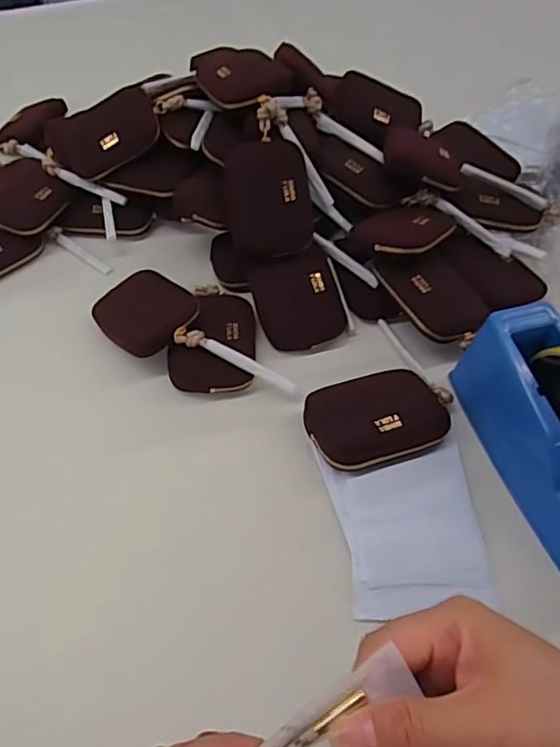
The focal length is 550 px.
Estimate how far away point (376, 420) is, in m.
0.464
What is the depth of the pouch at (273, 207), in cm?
55.6
